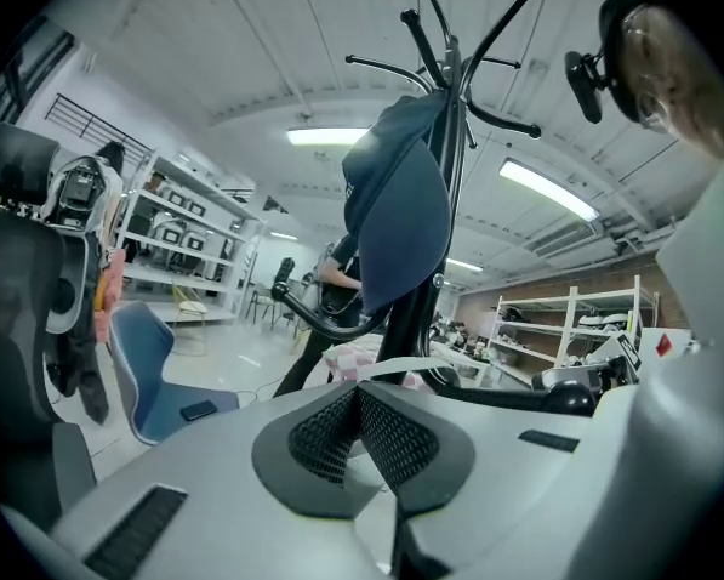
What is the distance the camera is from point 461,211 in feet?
8.598

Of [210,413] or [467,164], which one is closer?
[210,413]

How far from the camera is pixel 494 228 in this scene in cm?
267.3

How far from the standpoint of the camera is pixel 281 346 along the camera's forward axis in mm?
2531

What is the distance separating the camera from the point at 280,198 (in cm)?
351.0

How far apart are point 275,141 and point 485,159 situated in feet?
8.617

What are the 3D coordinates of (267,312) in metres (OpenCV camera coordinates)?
(-2.038, 0.489, 3.661)

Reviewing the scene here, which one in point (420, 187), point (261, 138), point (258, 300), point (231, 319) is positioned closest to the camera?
point (420, 187)

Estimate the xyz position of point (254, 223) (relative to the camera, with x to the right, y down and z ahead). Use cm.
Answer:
(-187.4, -115.8, 279.8)

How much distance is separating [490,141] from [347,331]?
222.7 cm

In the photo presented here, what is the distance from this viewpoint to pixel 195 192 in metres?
1.747

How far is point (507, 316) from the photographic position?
3115 millimetres

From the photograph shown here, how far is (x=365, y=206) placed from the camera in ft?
0.452

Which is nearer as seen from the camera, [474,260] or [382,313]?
[382,313]

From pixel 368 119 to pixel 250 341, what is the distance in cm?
306.4

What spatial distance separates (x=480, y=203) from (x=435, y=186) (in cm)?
293.8

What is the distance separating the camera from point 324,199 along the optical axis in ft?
10.464

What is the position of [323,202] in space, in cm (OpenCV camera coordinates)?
(-74.8, -172.0, 331.6)

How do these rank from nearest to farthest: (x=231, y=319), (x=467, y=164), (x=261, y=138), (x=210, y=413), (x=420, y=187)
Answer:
(x=420, y=187)
(x=210, y=413)
(x=467, y=164)
(x=261, y=138)
(x=231, y=319)

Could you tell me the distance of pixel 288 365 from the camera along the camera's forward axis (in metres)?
2.030

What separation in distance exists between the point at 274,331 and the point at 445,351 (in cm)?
275.8

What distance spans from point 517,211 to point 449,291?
305.4cm
